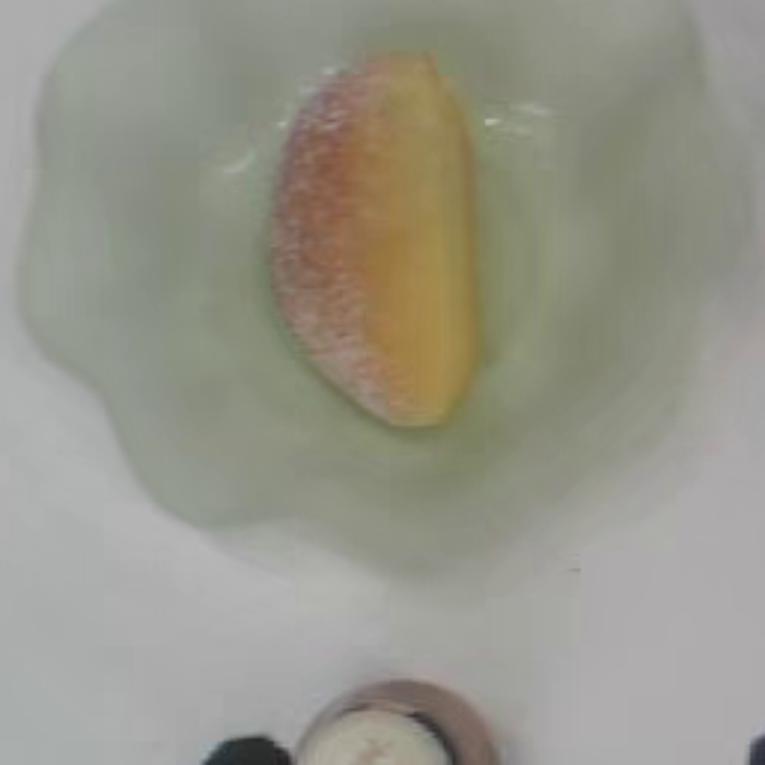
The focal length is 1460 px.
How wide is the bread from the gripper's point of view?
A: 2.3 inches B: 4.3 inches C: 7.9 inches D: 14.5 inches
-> A: 2.3 inches
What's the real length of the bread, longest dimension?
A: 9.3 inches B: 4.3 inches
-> B: 4.3 inches
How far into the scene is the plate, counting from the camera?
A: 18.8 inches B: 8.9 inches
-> A: 18.8 inches
